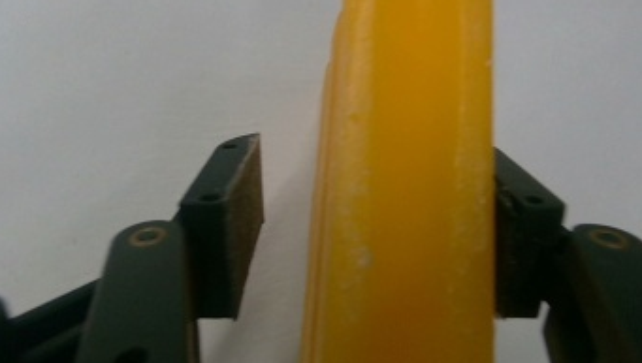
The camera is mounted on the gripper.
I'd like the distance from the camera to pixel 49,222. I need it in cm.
13 cm
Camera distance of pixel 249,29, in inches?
6 in
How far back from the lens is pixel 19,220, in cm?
13 cm
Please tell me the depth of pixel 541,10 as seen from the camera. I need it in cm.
16 cm
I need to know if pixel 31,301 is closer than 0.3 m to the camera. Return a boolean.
true
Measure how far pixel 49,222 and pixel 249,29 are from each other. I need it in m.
0.09 m
